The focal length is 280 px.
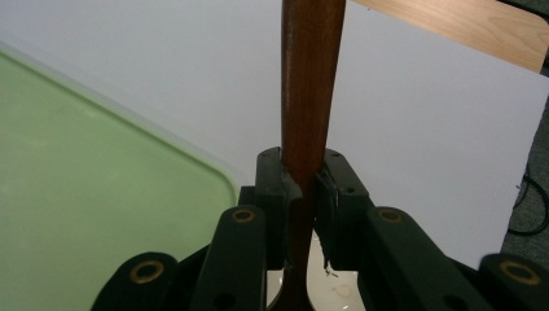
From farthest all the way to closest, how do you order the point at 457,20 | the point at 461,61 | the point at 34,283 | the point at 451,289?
1. the point at 457,20
2. the point at 461,61
3. the point at 34,283
4. the point at 451,289

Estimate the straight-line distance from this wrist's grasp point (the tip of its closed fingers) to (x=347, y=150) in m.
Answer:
0.16

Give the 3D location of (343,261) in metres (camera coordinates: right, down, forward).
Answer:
(0.020, 0.030, 0.079)

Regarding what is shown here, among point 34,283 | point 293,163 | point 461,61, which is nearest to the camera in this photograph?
point 293,163

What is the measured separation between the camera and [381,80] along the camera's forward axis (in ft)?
0.92

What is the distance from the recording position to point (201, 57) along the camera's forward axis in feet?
0.96

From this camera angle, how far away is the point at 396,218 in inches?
2.87

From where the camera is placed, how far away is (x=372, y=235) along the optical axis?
0.227 ft

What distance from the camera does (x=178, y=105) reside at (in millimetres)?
279

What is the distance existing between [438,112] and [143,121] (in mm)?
287

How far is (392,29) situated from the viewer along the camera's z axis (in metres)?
0.30

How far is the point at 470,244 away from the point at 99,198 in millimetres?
329

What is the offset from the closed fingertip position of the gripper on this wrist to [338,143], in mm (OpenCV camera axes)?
(52, -20, 152)

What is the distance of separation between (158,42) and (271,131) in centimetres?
15.9

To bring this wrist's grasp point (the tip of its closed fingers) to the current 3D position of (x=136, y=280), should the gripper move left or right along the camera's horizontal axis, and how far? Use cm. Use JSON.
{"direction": "left", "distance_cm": 3.6}

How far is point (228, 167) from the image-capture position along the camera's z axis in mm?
260

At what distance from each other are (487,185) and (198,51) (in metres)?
0.31

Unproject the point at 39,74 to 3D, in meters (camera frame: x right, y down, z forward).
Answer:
(-0.238, -0.083, 0.283)

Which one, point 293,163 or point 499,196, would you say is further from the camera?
point 499,196

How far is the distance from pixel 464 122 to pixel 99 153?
349 mm

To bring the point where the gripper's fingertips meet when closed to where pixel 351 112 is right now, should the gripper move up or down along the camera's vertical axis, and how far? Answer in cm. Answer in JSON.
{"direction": "up", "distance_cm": 5.1}

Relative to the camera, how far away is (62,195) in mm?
253

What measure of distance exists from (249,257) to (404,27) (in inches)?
12.65

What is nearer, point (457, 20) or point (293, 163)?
point (293, 163)

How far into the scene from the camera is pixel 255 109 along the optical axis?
27.6 cm

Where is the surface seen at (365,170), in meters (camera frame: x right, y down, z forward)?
(0.085, 0.013, 0.257)

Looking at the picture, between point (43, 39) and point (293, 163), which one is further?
point (43, 39)
